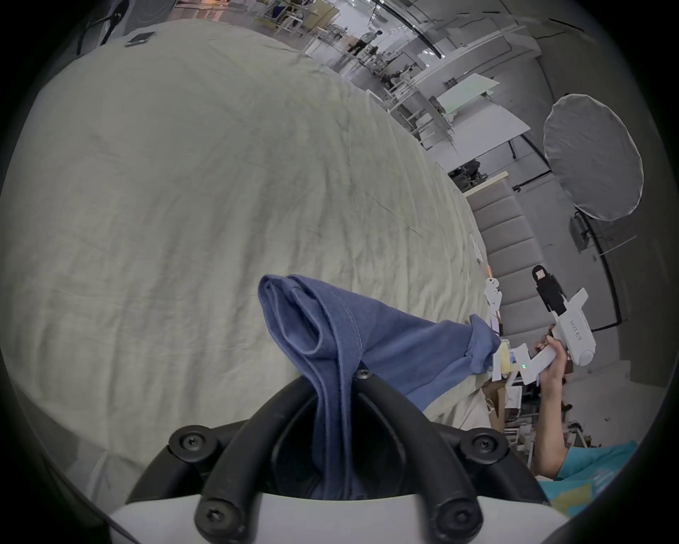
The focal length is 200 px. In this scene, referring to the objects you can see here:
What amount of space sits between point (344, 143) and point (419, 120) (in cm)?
495.1

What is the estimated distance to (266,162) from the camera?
216 mm

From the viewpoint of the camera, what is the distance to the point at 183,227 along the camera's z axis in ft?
0.455

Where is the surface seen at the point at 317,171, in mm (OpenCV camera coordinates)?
(-32, -148, 269)

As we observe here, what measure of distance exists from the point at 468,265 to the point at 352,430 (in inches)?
29.45

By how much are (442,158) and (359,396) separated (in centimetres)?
355.8

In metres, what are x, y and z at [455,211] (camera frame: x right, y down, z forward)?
(0.514, -0.271, 0.778)

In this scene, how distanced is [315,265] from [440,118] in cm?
371.7

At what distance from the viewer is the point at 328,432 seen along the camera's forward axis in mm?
74

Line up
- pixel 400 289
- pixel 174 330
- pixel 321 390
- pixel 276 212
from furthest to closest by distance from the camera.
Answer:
1. pixel 400 289
2. pixel 276 212
3. pixel 174 330
4. pixel 321 390

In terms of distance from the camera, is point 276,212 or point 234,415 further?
point 276,212

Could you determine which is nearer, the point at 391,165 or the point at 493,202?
the point at 391,165

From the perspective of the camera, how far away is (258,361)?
151 mm

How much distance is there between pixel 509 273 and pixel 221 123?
1.295 meters

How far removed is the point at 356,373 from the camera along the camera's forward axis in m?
0.092

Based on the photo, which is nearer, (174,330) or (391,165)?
(174,330)

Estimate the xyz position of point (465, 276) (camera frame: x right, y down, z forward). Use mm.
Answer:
(413, 12, 582)

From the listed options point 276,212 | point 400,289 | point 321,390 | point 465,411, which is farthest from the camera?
point 465,411

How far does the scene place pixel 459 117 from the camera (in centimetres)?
252.8

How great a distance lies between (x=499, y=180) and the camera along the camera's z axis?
0.982m

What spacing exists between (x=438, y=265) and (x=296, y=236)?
36.3cm

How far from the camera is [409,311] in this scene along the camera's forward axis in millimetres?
308

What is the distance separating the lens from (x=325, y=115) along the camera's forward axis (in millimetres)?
350
